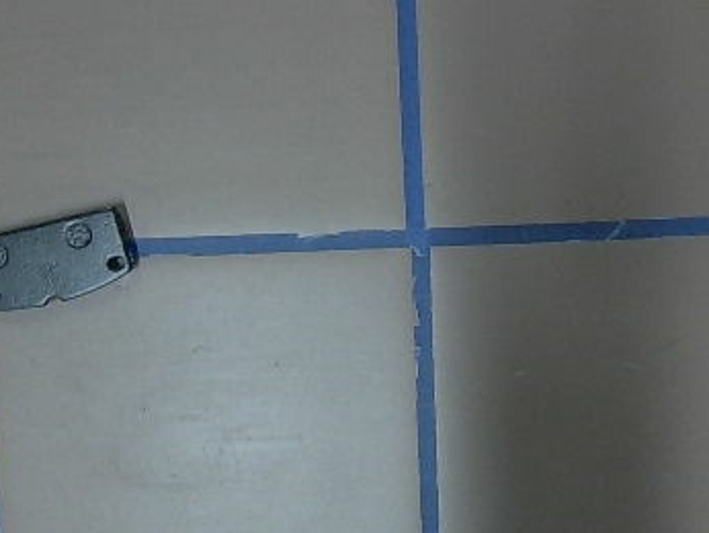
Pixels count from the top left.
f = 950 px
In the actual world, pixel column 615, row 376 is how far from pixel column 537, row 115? 5.7 in
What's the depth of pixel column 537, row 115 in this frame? 19.4 in
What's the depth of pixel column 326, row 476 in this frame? 20.3 in
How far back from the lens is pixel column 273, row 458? 20.4 in
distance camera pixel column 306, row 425 20.3 in
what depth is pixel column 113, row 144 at 20.1 in
